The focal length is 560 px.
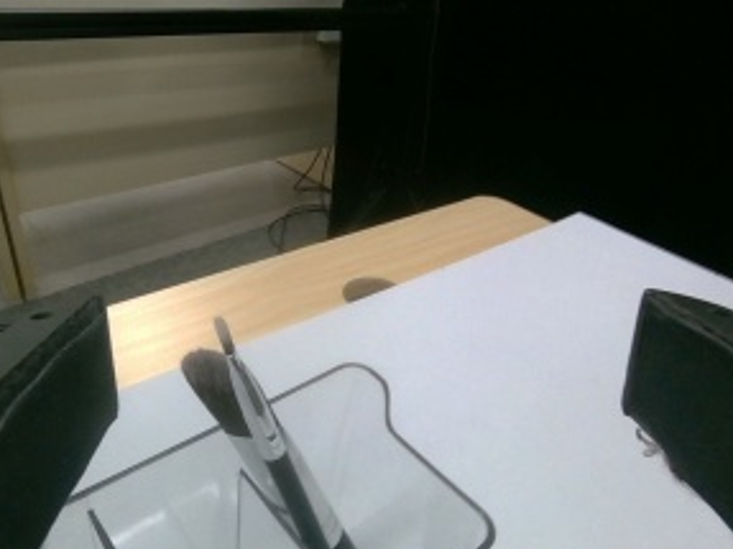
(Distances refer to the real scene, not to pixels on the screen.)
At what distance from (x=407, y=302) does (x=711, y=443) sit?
0.987 ft

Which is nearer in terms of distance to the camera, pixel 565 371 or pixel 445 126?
pixel 565 371

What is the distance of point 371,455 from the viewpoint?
0.565 feet

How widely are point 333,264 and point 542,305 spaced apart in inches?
6.36

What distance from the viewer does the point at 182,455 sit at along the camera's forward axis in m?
0.134

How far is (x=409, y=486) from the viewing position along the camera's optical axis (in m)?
0.164

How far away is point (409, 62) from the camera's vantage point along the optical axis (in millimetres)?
1285

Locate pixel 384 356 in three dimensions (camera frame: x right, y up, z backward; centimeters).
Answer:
(1.0, -4.8, -33.1)

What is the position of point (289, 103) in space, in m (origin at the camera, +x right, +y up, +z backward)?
(-0.228, 0.504, -1.620)

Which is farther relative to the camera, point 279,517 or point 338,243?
point 338,243

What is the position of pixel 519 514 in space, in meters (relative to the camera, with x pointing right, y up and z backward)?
(0.067, -0.107, -0.252)

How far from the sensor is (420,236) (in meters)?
0.512

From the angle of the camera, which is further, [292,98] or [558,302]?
[292,98]

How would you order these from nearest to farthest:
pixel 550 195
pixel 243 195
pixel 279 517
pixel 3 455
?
pixel 3 455 → pixel 279 517 → pixel 550 195 → pixel 243 195

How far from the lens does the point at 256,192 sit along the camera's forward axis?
6.277 ft

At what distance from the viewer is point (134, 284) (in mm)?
1504

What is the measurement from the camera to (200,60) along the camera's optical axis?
53.50 inches

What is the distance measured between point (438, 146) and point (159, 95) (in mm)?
700

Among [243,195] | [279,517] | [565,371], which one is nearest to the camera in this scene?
[279,517]

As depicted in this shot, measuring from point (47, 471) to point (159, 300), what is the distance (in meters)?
0.327

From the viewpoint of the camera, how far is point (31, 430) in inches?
2.53

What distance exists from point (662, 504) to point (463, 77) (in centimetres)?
114.2

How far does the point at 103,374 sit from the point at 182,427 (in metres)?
0.190
